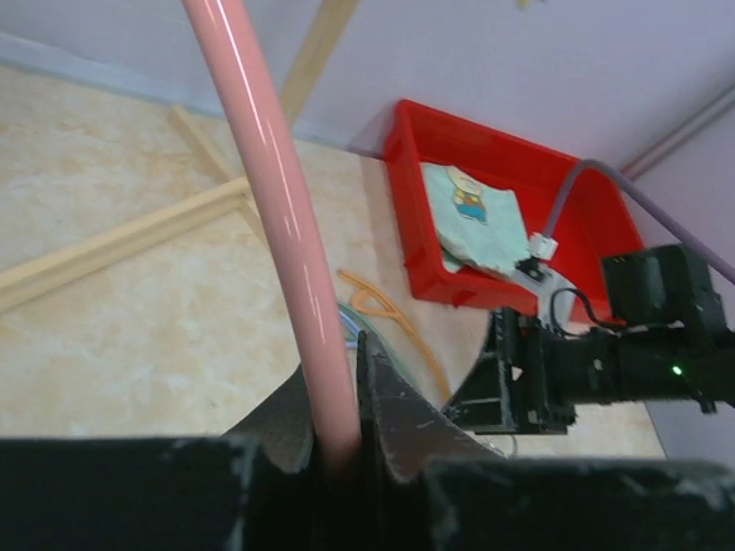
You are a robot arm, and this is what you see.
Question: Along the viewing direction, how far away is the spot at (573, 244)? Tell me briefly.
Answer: In camera coordinates, the spot at (573, 244) has a depth of 90.4 cm.

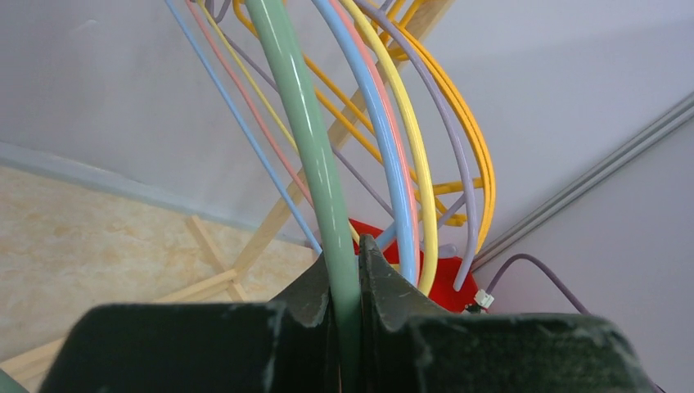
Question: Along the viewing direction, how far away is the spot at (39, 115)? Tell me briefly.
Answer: In camera coordinates, the spot at (39, 115) has a depth of 51.0 cm.

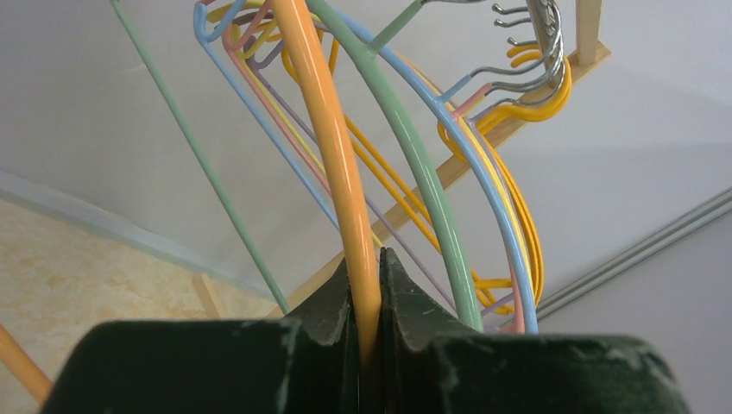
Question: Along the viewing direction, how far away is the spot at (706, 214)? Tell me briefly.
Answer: In camera coordinates, the spot at (706, 214) has a depth of 76.9 cm.

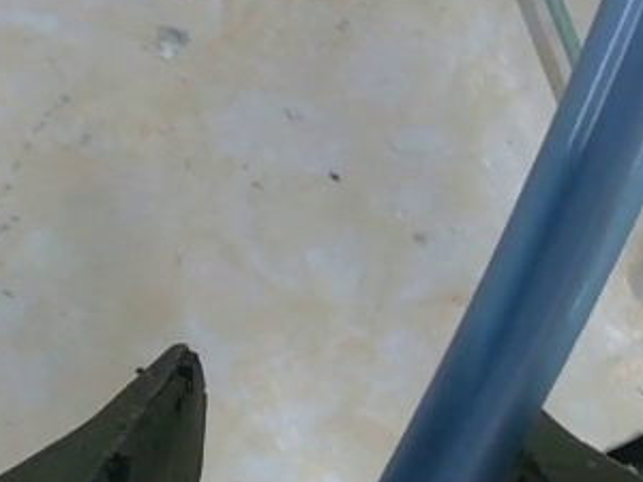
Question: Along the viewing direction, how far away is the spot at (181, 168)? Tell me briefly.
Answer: In camera coordinates, the spot at (181, 168) has a depth of 26.2 cm.

